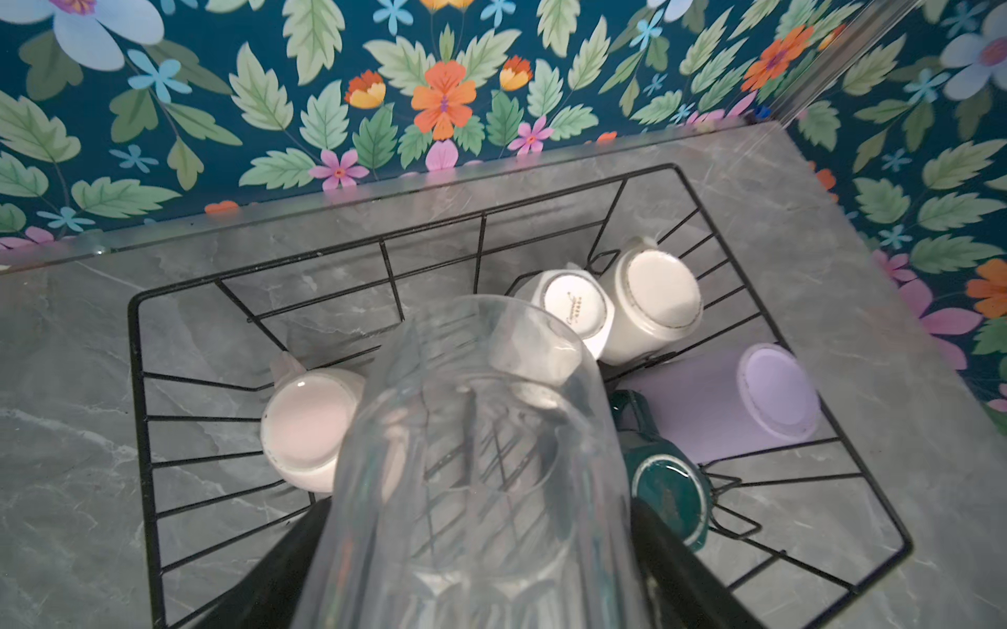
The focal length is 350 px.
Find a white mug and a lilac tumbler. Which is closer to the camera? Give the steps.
White mug: at (652, 286), depth ≈ 29.3 cm
Lilac tumbler: at (732, 400), depth ≈ 22.3 cm
Compare the depths: 22.3 < 29.3
Closer to the camera: lilac tumbler
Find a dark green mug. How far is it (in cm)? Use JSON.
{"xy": [669, 483], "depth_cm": 20.8}
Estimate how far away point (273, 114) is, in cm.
32.0
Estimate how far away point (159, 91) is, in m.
0.274
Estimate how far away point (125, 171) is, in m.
0.314
